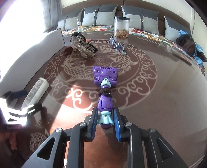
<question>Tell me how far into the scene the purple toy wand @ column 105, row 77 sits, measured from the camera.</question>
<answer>14.5 centimetres</answer>
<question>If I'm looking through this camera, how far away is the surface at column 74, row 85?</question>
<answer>16.5 centimetres</answer>
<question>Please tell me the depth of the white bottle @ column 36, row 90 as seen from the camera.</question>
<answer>14.0 centimetres</answer>
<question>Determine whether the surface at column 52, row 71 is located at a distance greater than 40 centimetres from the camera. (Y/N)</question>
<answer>N</answer>
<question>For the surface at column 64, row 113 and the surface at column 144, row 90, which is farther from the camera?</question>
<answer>the surface at column 144, row 90</answer>
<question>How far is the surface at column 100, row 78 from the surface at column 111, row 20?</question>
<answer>117.2 centimetres</answer>
